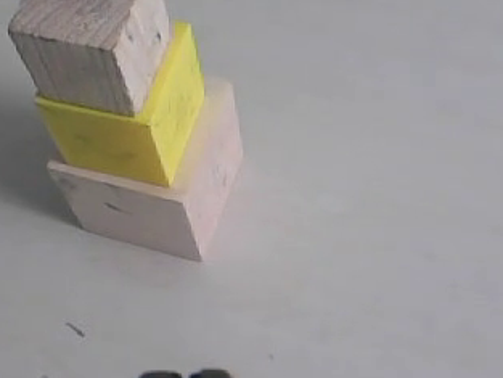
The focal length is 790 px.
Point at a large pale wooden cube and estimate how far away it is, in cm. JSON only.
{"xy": [172, 221], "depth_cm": 43.2}
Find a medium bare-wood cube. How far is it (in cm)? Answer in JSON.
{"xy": [90, 24], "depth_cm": 32.2}
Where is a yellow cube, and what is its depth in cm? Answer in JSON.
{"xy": [140, 148], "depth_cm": 37.9}
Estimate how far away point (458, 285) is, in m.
0.440
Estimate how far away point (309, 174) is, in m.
0.488
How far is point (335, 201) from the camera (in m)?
0.477
